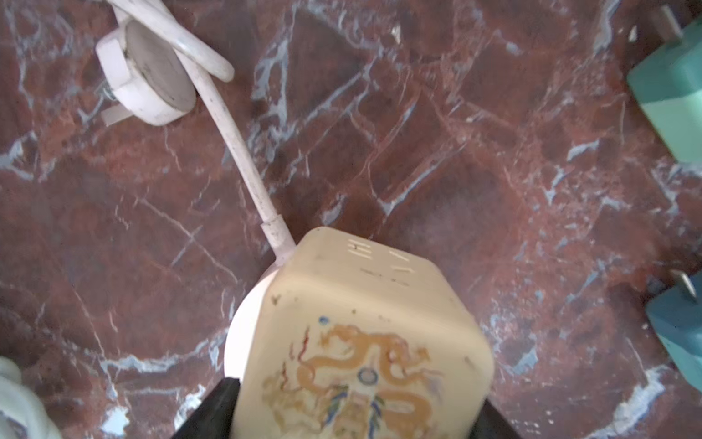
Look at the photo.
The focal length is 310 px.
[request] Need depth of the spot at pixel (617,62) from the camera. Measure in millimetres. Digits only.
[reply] 140
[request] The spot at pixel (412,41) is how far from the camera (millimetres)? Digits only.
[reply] 141
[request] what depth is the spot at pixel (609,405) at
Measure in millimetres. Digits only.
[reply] 167
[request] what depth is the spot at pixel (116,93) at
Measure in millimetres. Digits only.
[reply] 121
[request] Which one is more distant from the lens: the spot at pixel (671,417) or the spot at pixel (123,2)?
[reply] spot at pixel (671,417)
